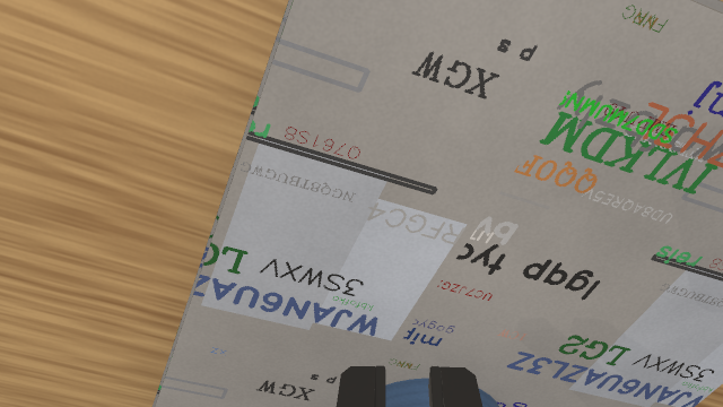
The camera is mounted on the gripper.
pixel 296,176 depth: 5.3 inches
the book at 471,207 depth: 5.6 inches
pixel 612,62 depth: 4.7 inches
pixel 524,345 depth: 6.8 inches
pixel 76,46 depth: 5.0 inches
